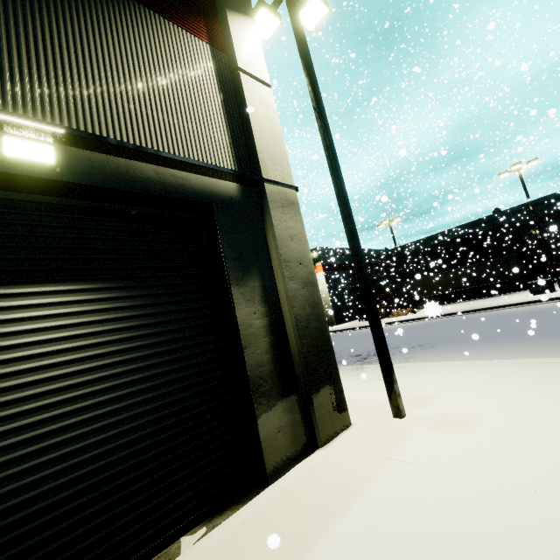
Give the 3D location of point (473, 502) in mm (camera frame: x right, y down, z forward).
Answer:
(1979, 2274, 2859)

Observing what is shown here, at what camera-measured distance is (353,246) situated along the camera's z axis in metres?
5.64

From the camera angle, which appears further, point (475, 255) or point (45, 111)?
point (475, 255)

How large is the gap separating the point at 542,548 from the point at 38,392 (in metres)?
4.82

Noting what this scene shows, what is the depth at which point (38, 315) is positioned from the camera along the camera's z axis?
3.12 metres

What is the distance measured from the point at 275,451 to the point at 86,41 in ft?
21.5

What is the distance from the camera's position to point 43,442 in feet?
9.50

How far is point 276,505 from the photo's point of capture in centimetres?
350

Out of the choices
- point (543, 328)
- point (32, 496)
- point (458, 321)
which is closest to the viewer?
point (32, 496)

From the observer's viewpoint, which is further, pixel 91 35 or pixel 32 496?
pixel 91 35

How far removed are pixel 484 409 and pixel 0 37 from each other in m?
8.55

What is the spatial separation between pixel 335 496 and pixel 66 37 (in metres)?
6.87

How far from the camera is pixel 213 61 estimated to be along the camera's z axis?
5.57 metres

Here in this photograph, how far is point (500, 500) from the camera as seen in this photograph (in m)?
2.80

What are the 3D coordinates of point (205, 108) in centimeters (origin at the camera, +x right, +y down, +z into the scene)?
(-137, -314, 512)

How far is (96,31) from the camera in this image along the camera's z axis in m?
4.07

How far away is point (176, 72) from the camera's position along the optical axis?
4.87m

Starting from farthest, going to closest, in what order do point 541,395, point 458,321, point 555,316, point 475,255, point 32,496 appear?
point 475,255 > point 458,321 > point 555,316 > point 541,395 > point 32,496

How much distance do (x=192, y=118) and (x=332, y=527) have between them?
20.0ft

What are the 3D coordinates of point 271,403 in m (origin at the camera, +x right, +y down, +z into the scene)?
(-0.13, 1.98, 4.48)

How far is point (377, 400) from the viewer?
20.9 ft

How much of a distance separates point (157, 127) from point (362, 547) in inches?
229

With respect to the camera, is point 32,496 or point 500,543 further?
point 32,496
